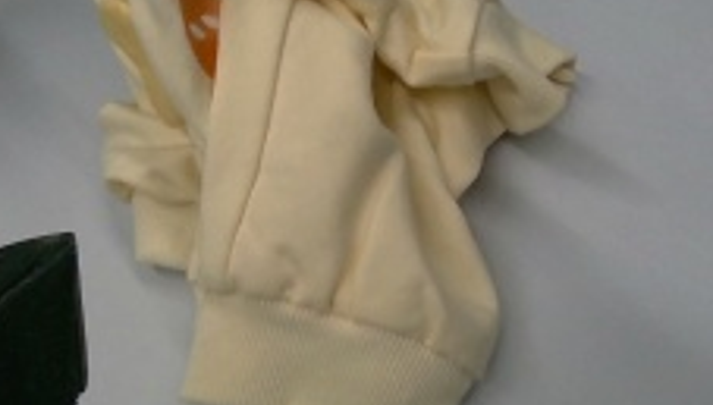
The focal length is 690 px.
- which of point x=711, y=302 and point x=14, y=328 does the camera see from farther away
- Point x=711, y=302.
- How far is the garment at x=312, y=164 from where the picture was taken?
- 19.8 centimetres.
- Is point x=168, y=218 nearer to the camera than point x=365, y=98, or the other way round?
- Point x=365, y=98.
